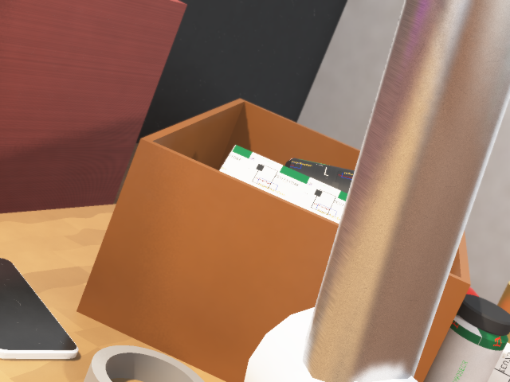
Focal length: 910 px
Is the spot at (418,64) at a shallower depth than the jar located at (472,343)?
Yes.
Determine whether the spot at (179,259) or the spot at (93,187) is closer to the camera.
The spot at (179,259).
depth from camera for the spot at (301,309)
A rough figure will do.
Roughly 0.78 metres.
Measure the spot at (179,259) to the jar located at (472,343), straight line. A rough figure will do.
Roughly 0.29 metres.
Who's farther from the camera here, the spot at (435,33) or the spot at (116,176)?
The spot at (116,176).
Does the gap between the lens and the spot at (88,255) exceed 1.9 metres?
No.
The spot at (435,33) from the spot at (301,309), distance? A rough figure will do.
Roughly 0.37 metres.
